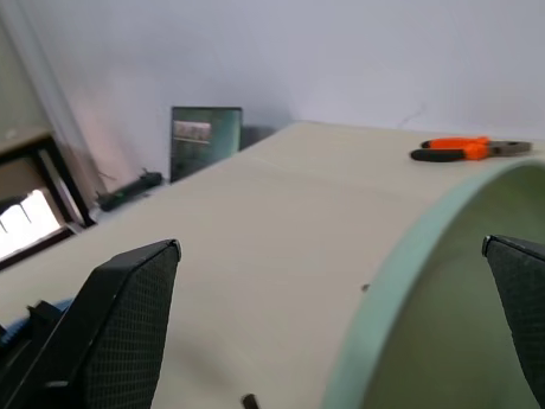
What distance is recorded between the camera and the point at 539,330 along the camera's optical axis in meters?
0.083

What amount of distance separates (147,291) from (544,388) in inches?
2.87

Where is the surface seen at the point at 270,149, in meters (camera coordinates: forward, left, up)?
(0.795, 0.002, 0.092)

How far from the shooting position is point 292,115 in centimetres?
90.3

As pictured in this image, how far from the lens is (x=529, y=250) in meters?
0.087

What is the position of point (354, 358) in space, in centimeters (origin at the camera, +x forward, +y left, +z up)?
(10.3, -1.8, -3.4)

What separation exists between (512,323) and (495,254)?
1.5 cm

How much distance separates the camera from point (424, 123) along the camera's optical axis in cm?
68.8

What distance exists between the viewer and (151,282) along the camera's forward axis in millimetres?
86

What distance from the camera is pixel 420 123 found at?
0.694 metres

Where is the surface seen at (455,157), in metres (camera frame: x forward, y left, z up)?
(0.572, -0.226, 0.058)

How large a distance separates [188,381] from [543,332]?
321 millimetres

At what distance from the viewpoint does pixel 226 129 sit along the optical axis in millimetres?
974

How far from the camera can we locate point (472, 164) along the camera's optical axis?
553 mm

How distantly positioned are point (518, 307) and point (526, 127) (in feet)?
1.847

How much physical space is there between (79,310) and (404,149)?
2.041ft

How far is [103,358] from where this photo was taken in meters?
0.066
